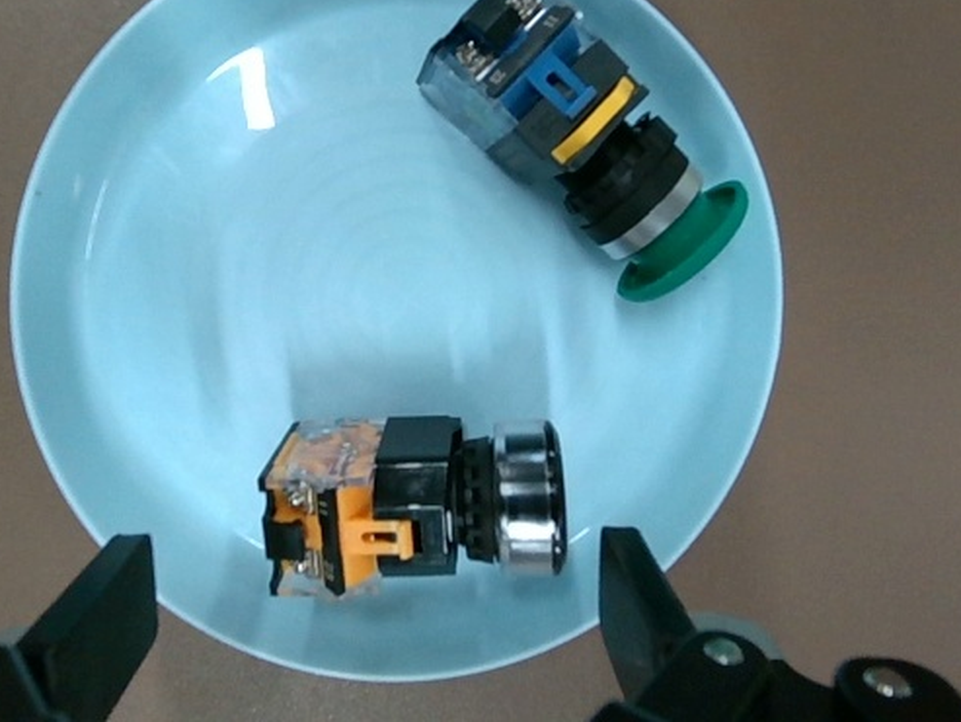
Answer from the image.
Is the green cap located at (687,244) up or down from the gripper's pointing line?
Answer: up
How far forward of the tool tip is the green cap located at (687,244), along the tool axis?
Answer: 1.5cm
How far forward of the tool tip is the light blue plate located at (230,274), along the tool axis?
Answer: 3.6cm
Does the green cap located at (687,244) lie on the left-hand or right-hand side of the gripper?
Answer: right
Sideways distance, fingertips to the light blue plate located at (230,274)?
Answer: left 4.1cm
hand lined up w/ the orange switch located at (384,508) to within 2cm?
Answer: yes
